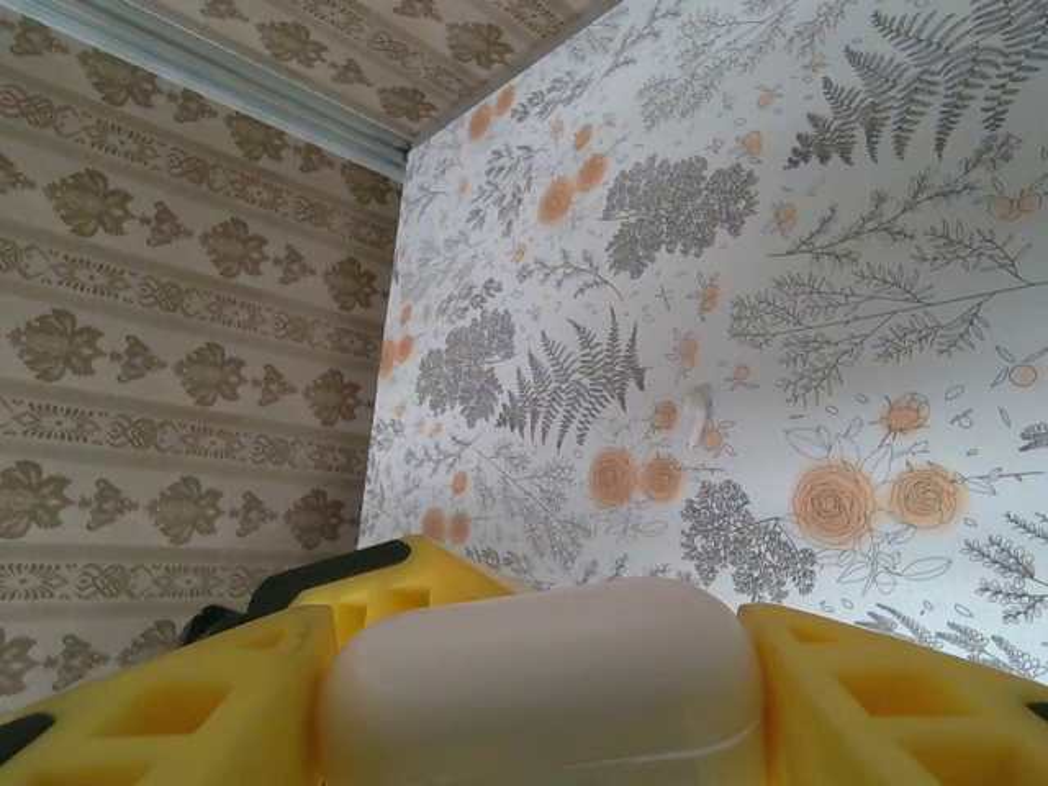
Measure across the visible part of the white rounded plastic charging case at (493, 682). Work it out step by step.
True span ≈ 5.5 cm
Edge pixels: (326, 682), (760, 682)
Apparent span = 760 − 326 = 434 px
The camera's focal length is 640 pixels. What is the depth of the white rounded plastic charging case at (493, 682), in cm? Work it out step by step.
Depth = focal length × true span / apparent span = 640 × 5.5 / 434 = 8.1 cm
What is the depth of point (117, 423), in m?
0.616
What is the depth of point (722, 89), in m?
0.416
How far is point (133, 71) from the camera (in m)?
0.647
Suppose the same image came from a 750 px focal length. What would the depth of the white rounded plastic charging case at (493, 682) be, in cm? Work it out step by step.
Depth = focal length × true span / apparent span = 750 × 5.5 / 434 = 9.5 cm
